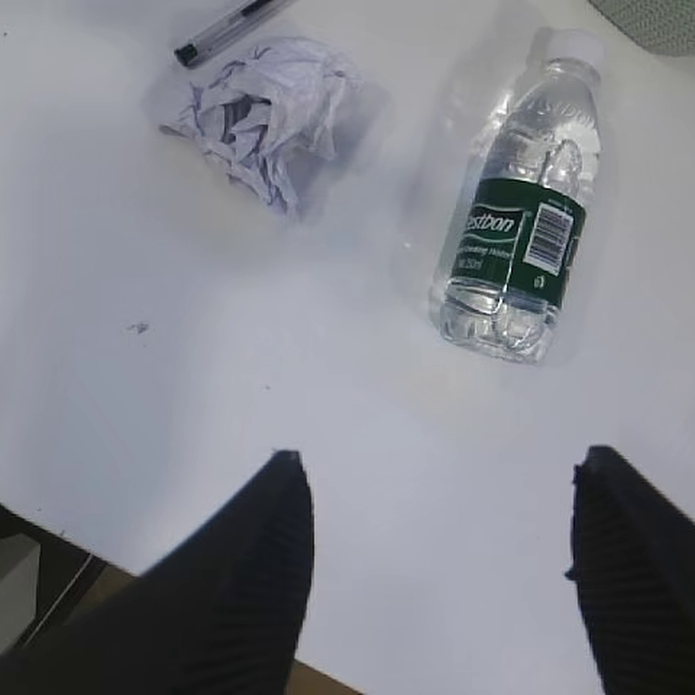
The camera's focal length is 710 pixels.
alignment offset from the tool axis to the waste paper at x=264, y=102 (centimeters; count left and down as positive)	[7.3, -3.1]
the waste paper at x=264, y=102 camera distance (centimeters)	31.7
